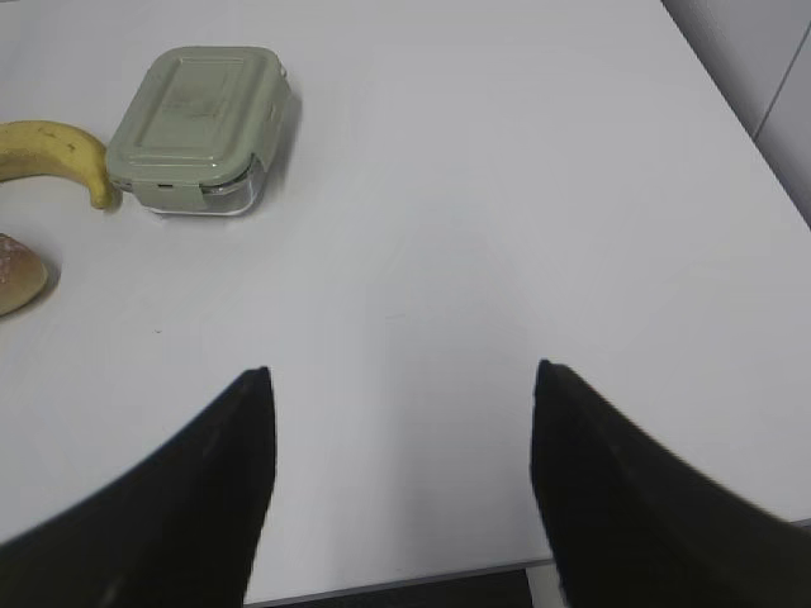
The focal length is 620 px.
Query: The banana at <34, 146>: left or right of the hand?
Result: Left
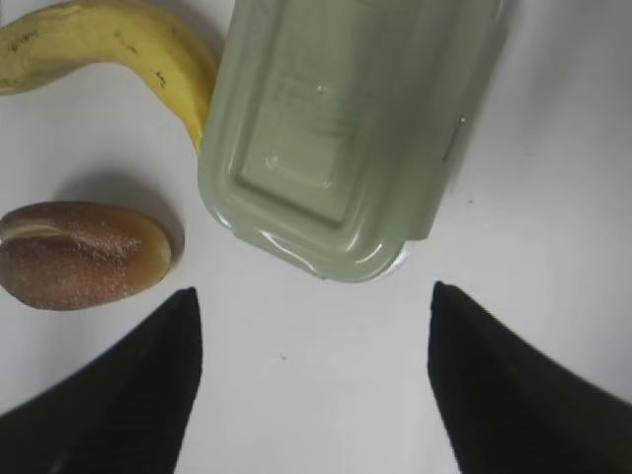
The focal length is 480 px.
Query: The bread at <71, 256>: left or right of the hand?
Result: Left
